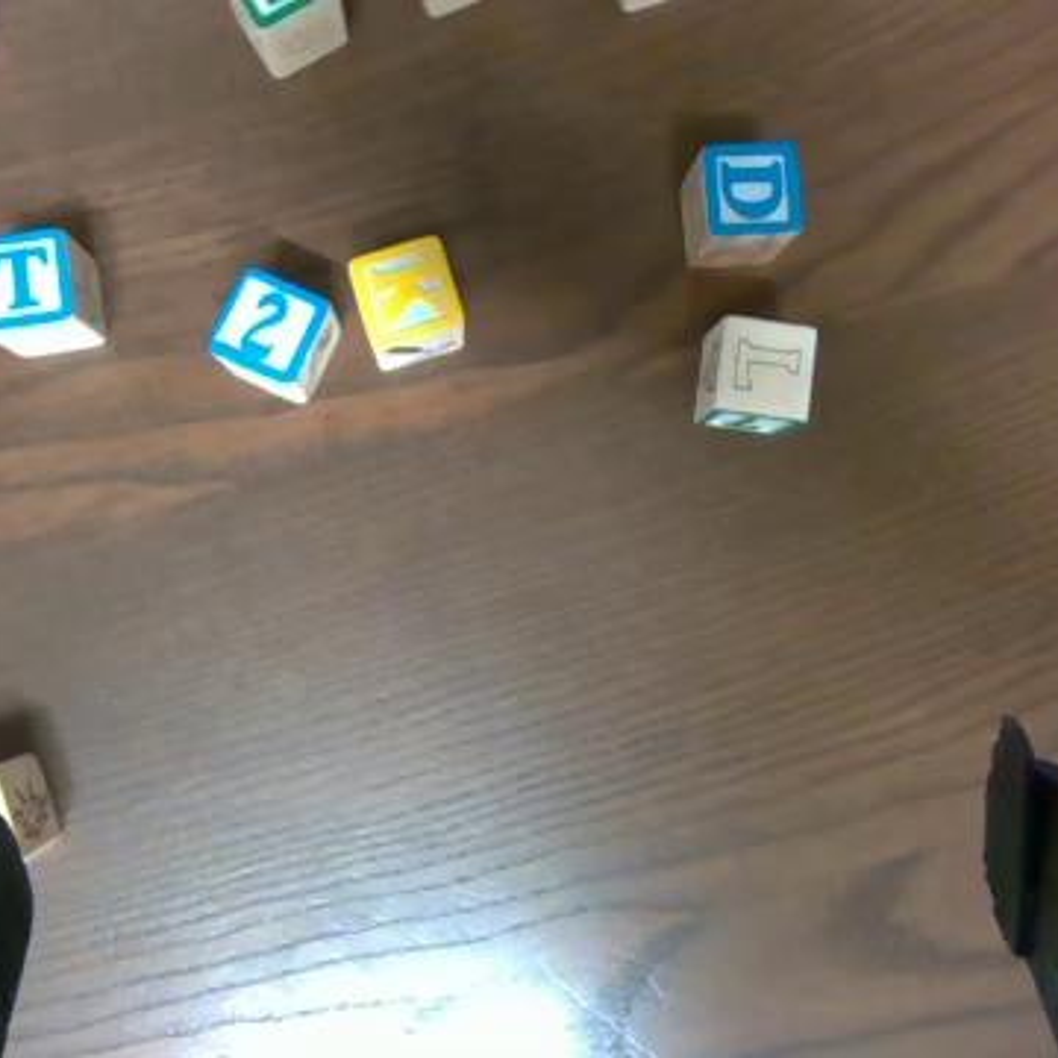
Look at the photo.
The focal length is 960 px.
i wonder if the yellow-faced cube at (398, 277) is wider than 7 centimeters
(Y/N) N
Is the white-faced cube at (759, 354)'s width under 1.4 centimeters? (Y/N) N
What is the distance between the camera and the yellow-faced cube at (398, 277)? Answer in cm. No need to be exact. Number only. 30
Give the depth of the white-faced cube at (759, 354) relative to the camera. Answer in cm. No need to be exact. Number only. 30
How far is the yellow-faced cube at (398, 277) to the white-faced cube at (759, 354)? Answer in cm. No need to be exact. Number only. 12
